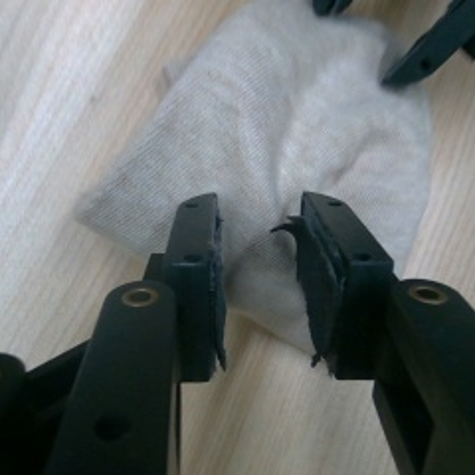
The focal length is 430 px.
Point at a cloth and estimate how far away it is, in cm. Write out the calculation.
Position in the image: (278, 123)
Opposite edges: (170, 88), (417, 231)
Apparent size = √((417 − 170)² + (231 − 88)²) = 285 px
Actual size ≈ 7.0 cm
Depth = focal length × actual size / apparent size = 430 × 7.0 / 285 = 10.6 cm
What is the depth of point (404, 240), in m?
0.106
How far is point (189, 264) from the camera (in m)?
0.072
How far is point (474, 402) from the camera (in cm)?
5.1
